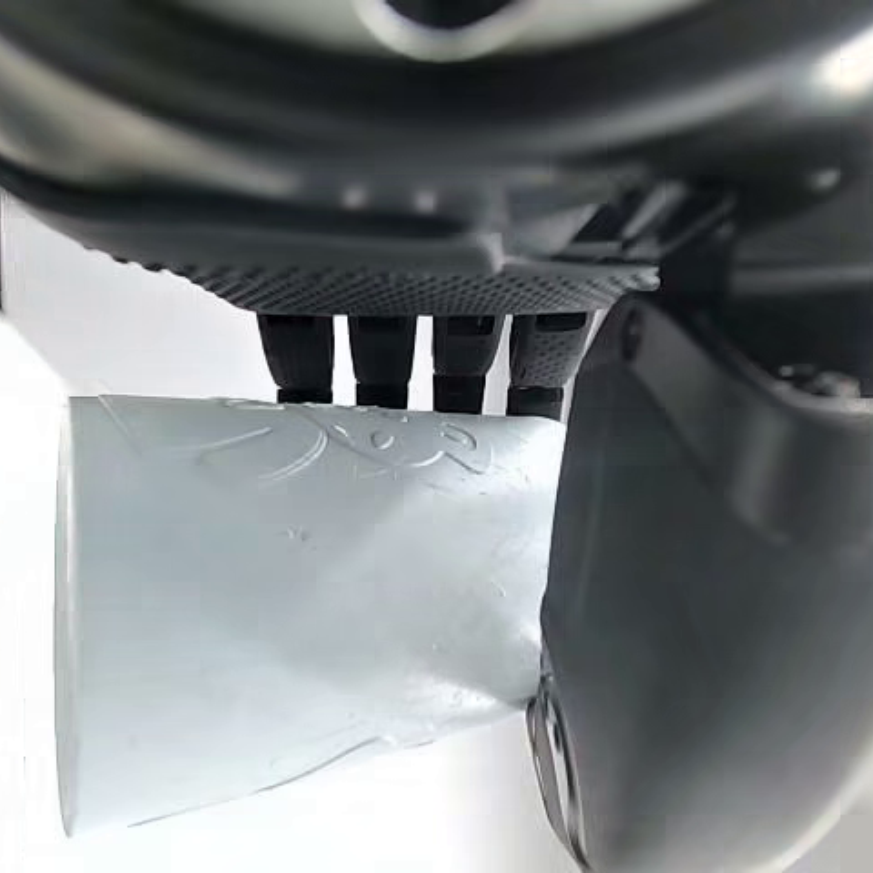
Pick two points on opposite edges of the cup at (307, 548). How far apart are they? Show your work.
True span ≈ 6.1 cm
Edge pixels: (298, 778), (314, 406)
Apparent span = sqrt((314 - 298)^2 + (778 - 406)^2) = 372 px
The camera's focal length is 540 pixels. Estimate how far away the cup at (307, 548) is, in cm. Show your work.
Depth = focal length * true span / apparent span = 540 * 6.1 / 372 = 8.9 cm
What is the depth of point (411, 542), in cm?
9.3
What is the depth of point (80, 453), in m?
0.080
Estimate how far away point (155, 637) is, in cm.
7.5
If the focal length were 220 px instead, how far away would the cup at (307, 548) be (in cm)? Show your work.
Depth = focal length * true span / apparent span = 220 * 6.1 / 372 = 3.6 cm
